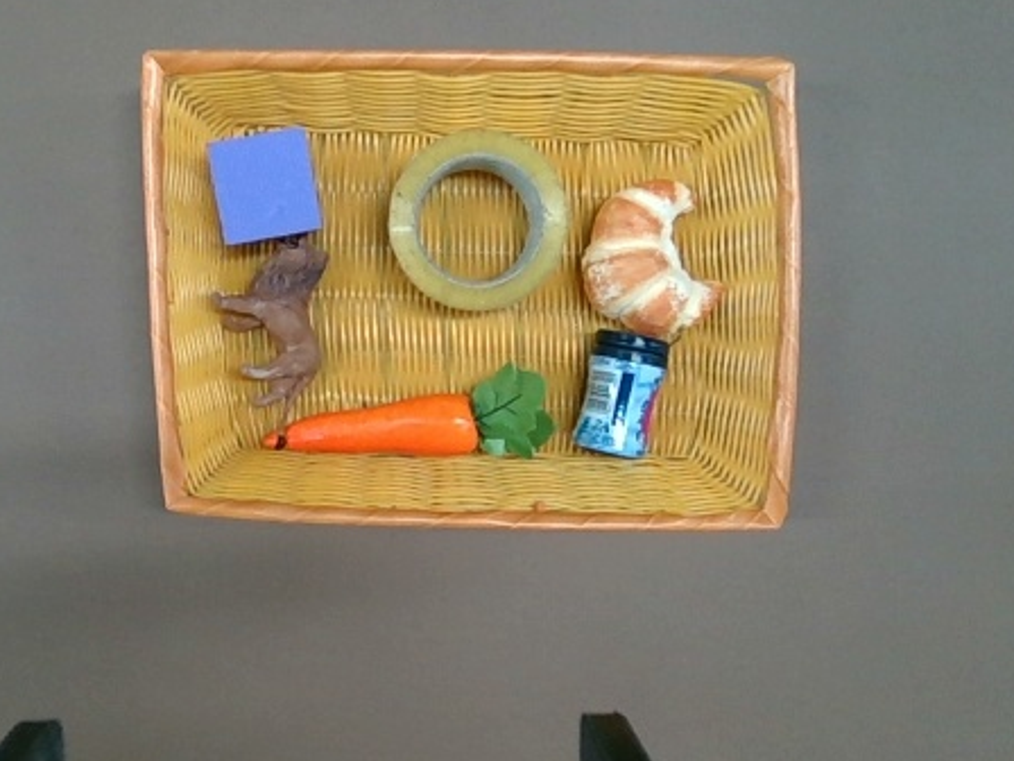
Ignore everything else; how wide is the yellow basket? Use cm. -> Maybe 39.5cm.
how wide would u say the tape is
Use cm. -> Somewhere near 10.9cm.
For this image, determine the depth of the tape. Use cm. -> Roughly 53.5cm from the viewpoint.
